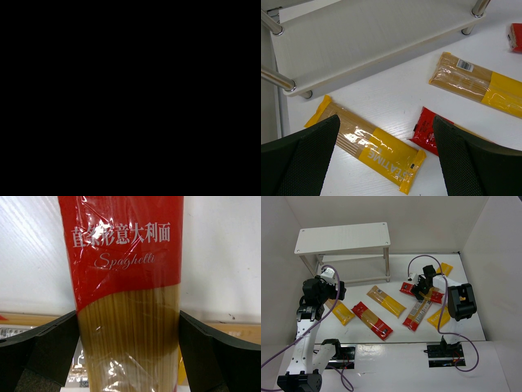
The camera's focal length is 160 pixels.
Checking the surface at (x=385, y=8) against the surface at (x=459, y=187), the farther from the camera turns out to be the surface at (x=385, y=8).
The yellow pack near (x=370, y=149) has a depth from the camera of 0.35 m.
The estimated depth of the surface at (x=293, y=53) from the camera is 0.38 m.
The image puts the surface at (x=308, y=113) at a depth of 0.41 m.
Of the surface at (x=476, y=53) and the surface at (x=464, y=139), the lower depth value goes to the surface at (x=464, y=139).
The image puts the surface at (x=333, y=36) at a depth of 0.38 m.
